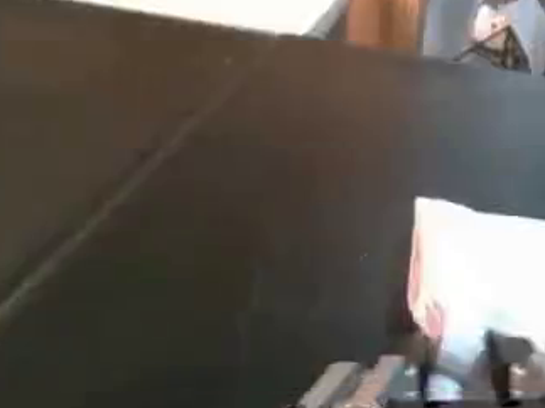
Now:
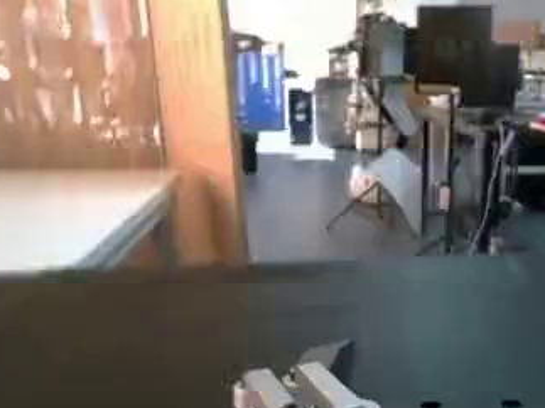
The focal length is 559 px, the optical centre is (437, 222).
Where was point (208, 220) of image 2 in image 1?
[378, 19]
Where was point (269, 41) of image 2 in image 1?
out of view
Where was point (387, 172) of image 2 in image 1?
[521, 18]
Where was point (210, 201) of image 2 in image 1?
[383, 1]
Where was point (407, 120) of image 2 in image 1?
out of view
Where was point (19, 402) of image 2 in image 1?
[319, 142]
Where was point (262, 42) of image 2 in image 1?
out of view
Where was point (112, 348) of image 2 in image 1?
[379, 114]
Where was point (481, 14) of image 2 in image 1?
out of view
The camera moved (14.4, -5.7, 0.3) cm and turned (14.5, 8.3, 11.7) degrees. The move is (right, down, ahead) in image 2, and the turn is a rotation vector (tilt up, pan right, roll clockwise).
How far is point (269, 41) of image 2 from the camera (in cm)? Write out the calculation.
In image 1: out of view, so can't triangulate
Depth ≈ 687.4 cm
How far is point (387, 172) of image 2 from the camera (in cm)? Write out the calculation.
In image 1: (521, 18)
Lens distortion: small
Without the rotation = (521, 18) rotated by (-14.5, -8.3, -11.7) degrees = (411, 164)
Shift in x = 411 - 387 = 24 px
Pixels from centre = 411 - 437 = -26 px
Depth = (focal length × move right - pixels from centre × move ahead) / shift = (559 × 14.4 - (-26) × 0.3) / 24 = (8049.6 - (-7.8)) / 24 = 8057.4 / 24 = 335.7 cm
